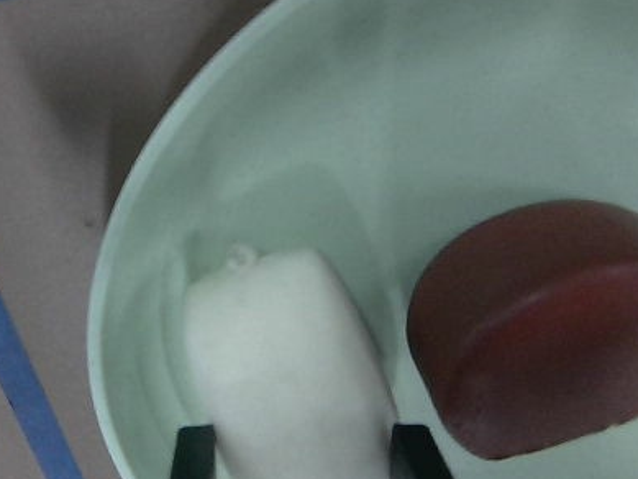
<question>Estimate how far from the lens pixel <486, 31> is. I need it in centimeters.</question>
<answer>Approximately 15.4 cm.</answer>
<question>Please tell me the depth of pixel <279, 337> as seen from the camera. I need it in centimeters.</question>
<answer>I'd say 15.3 cm.</answer>
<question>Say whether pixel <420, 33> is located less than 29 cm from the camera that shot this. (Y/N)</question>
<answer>Y</answer>
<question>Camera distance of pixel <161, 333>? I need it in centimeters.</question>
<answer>Depth: 17.1 cm.</answer>
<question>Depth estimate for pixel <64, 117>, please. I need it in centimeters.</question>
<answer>Approximately 15.6 cm.</answer>
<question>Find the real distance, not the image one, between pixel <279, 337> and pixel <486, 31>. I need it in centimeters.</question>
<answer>Best guess: 7.4 cm.</answer>
